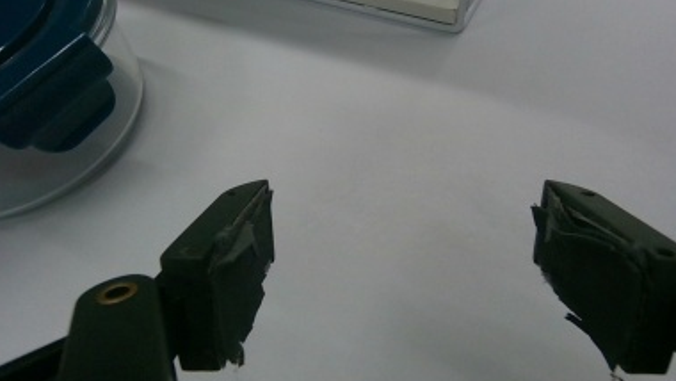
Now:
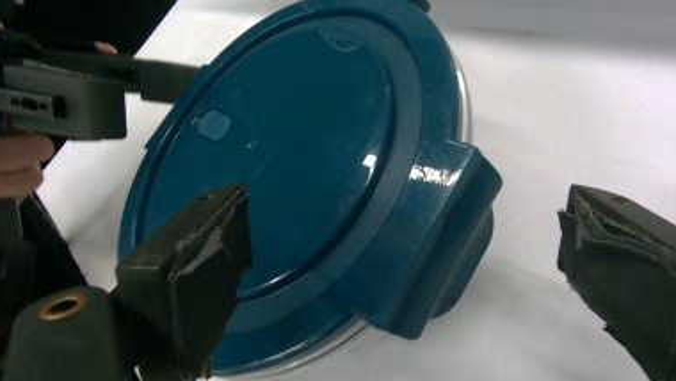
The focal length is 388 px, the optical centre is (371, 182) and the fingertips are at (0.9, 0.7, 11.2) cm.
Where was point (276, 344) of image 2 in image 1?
out of view
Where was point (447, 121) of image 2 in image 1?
[84, 8]
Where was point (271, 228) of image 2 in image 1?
out of view
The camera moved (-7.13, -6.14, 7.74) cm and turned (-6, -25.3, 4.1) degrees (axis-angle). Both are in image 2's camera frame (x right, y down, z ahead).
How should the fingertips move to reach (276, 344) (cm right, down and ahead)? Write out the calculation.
Same point in image 1: out of view, so can't triangulate
Estimated depth ≈ 10.3 cm
Right of the camera = (x - centre x) × depth / focal length = (276 - 371) × 10.3 / 388 = -2.5 cm
Down from the camera = (y - centre y) × depth / focal length = (344 - 182) × 10.3 / 388 = 4.3 cm
Offset = (right, down, depth) - fingertips = (-2.5, 4.3, 10.3) - (0.9, 0.7, 11.2) = (-3.4, 3.6, -0.9) cm
Between the fingers? no
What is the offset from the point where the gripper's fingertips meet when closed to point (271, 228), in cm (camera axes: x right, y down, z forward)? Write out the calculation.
Same point in image 1: out of view, so can't triangulate
Estimated depth ≈ 11.7 cm
Right of the camera = (x - centre x) × depth / focal length = (271 - 371) × 11.7 / 388 = -3.0 cm
Down from the camera = (y - centre y) × depth / focal length = (228 - 182) × 11.7 / 388 = 1.4 cm
Offset = (right, down, depth) - fingertips = (-3.0, 1.4, 11.7) - (0.9, 0.7, 11.2) = (-3.9, 0.7, 0.5) cm
Between the fingers? maybe
